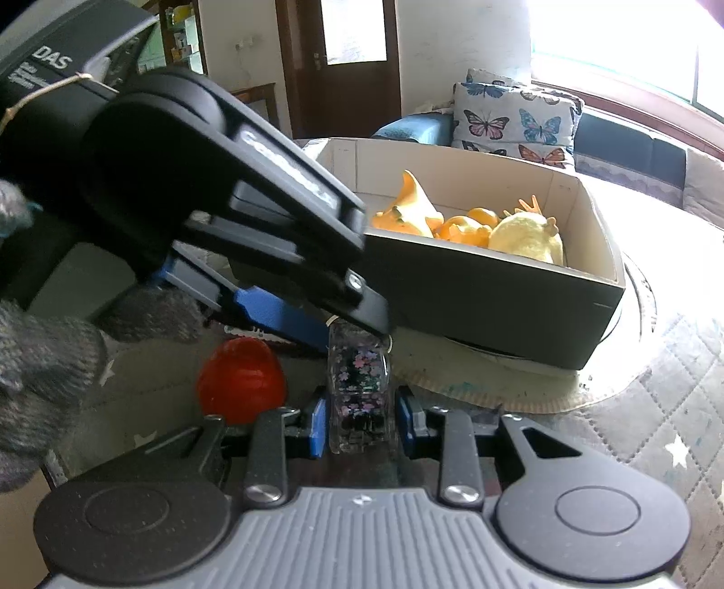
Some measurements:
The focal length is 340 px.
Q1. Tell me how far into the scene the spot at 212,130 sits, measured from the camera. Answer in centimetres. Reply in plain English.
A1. The spot at 212,130 sits about 6.5 cm away.

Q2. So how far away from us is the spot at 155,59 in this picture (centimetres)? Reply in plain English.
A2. I'd estimate 268.6 cm.

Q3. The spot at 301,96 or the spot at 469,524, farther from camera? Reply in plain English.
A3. The farther one is the spot at 301,96.

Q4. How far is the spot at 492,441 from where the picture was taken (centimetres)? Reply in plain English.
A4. That's 8.6 cm.

